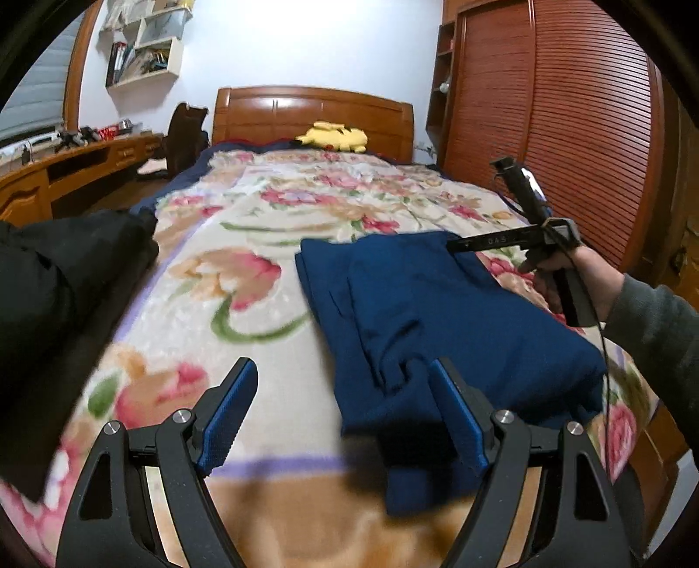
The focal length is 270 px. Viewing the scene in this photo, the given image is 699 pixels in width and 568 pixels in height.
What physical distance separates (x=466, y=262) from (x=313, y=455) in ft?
0.88

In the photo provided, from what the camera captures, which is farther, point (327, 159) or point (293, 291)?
point (327, 159)

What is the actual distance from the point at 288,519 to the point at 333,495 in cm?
2.8

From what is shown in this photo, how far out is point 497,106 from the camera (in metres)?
0.92

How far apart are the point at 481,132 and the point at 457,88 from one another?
391 mm

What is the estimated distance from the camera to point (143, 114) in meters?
1.11

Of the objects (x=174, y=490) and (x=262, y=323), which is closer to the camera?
(x=174, y=490)

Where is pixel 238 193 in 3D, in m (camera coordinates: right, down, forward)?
(-0.262, -0.256, 0.610)

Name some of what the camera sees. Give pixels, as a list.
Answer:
- blue garment (436,314)

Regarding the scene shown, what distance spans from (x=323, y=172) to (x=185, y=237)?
75.1cm

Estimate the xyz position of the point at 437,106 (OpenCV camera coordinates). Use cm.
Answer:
(65.5, -130.1, 143.6)

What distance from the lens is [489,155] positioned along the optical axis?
1075 mm

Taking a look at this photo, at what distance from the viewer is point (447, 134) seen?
4.398ft

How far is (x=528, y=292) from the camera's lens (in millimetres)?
354

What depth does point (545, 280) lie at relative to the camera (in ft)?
0.85

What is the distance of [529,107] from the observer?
745 millimetres

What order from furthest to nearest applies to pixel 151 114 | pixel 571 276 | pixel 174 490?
pixel 151 114
pixel 571 276
pixel 174 490

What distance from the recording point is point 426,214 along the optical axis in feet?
2.04
